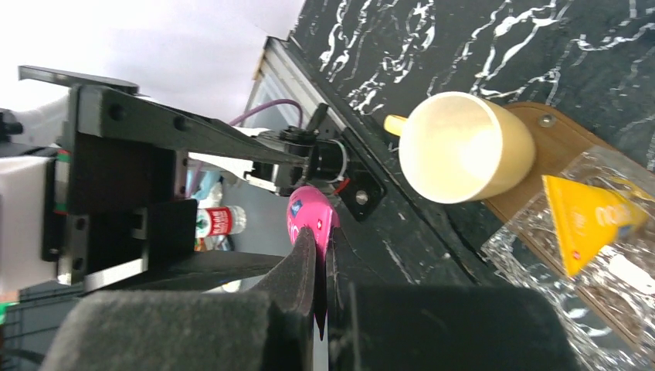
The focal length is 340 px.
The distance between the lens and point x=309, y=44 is 579 mm.
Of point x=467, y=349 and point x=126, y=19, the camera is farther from point x=126, y=19.
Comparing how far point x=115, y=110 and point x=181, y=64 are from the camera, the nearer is point x=115, y=110.
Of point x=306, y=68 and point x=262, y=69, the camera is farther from point x=262, y=69.
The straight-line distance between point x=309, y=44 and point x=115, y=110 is 479 mm.
